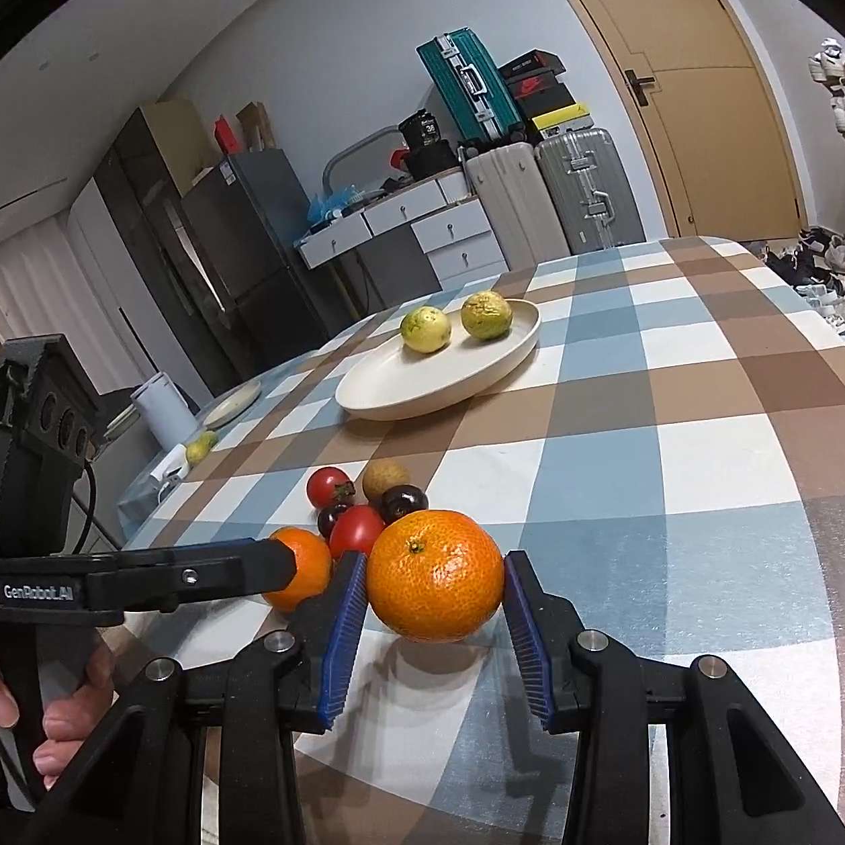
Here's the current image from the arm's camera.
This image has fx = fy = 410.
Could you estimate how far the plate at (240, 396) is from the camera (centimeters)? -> ~106.5 cm.
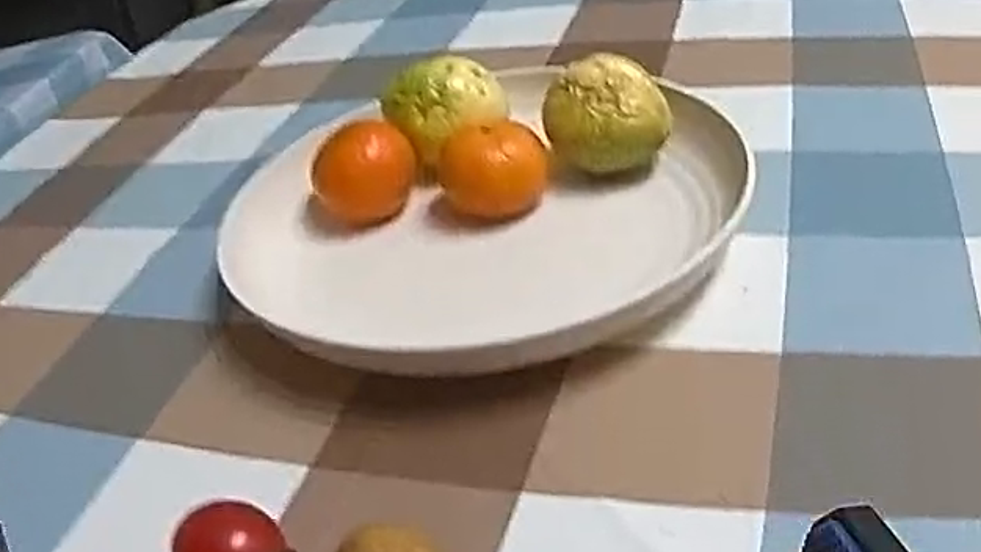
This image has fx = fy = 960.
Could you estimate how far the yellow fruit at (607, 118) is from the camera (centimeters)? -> ~35.3 cm.
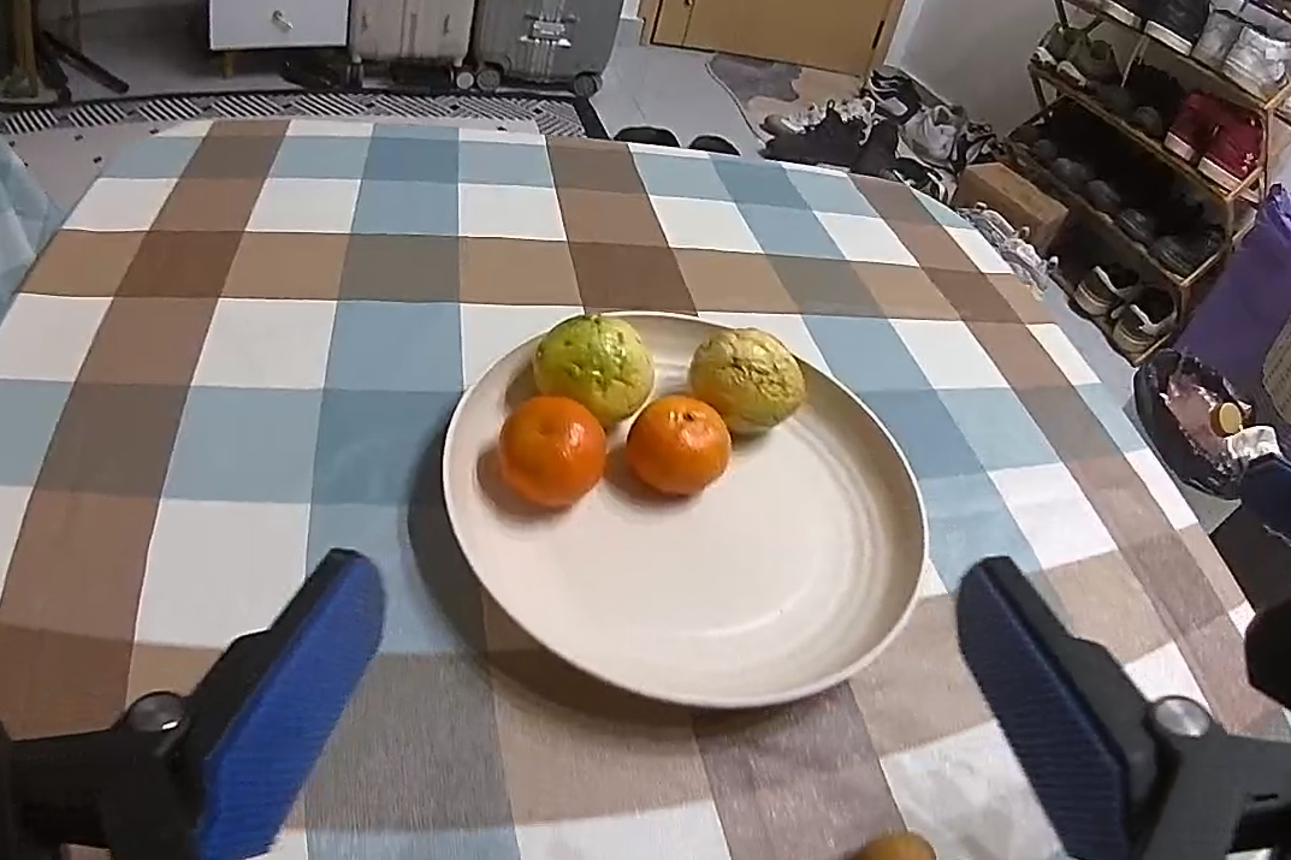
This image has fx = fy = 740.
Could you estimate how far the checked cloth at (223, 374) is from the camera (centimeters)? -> ~29.7 cm.
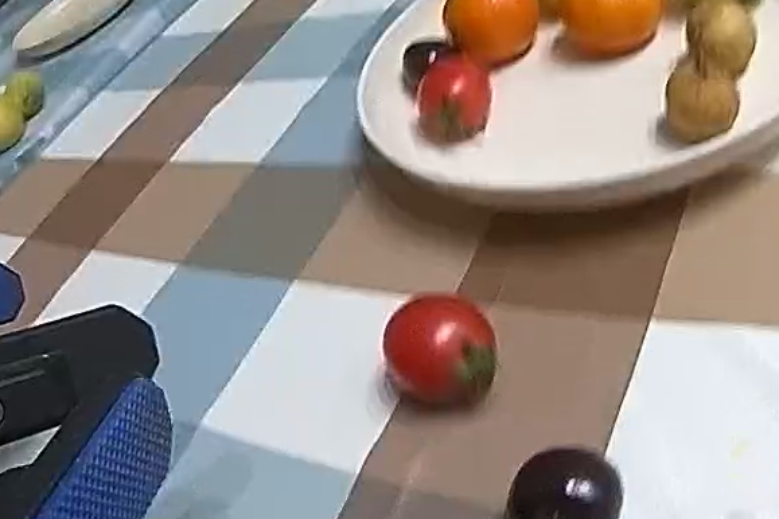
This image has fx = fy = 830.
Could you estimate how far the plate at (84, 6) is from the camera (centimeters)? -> ~94.9 cm.
